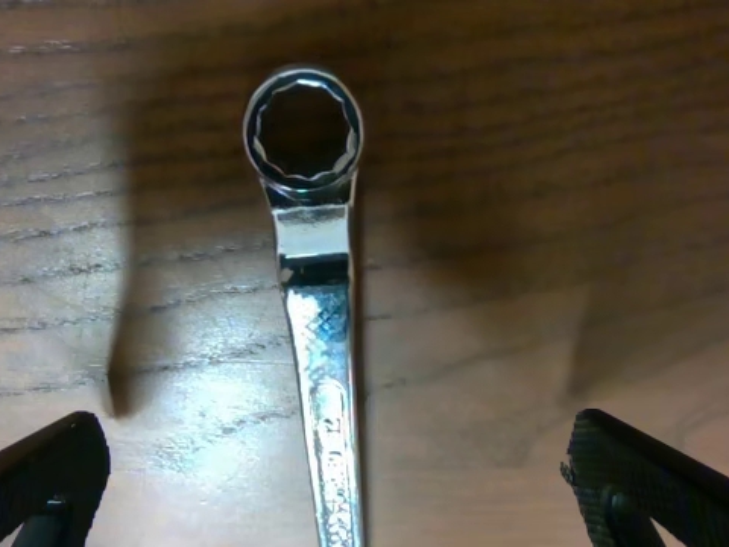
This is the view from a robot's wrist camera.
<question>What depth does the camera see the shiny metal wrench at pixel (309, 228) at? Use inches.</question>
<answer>3.1 inches.</answer>
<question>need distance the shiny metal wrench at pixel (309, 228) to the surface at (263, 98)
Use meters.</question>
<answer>They're about 0.021 meters apart.</answer>
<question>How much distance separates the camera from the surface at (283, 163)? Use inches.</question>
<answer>I'd say 3.1 inches.</answer>
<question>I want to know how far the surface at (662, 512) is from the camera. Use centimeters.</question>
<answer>Depth: 7.4 centimeters.</answer>
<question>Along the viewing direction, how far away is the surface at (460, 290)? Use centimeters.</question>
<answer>9.5 centimeters from the camera.</answer>
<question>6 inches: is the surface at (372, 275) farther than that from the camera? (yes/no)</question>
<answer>No.</answer>
